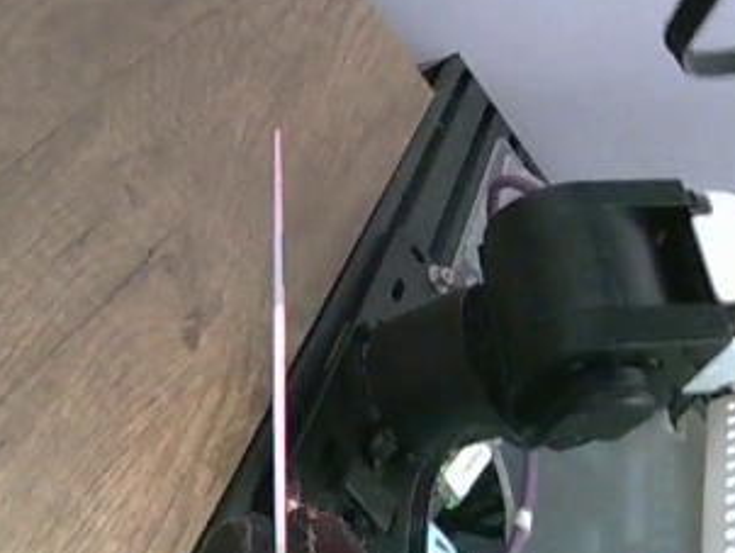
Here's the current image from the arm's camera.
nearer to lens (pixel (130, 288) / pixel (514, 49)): pixel (130, 288)
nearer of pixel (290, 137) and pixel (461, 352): pixel (461, 352)
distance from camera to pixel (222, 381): 36.6 centimeters
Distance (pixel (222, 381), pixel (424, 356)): 8.2 centimeters
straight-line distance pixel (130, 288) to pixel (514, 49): 39.5 centimeters
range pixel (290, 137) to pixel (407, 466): 16.8 centimeters
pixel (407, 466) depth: 40.7 centimeters
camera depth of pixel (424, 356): 38.8 centimeters
